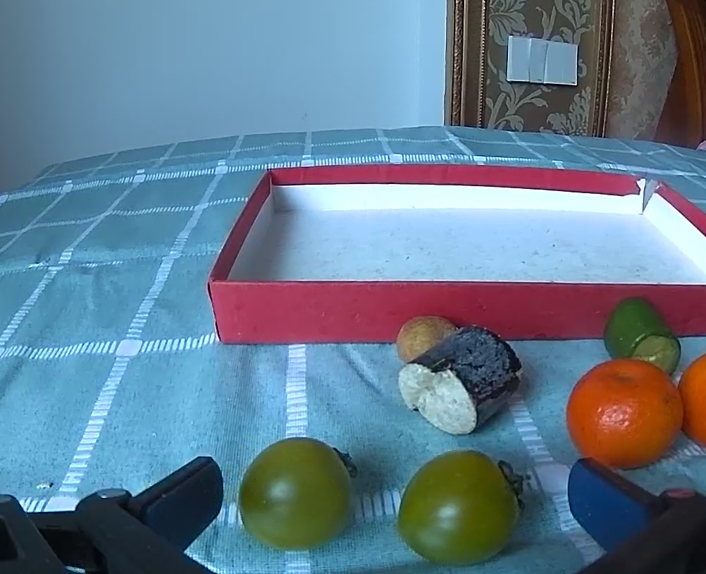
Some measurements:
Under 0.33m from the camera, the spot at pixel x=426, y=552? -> yes
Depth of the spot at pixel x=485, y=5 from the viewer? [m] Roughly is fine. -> roughly 0.81m
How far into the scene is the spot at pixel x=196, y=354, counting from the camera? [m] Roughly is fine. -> roughly 0.24m
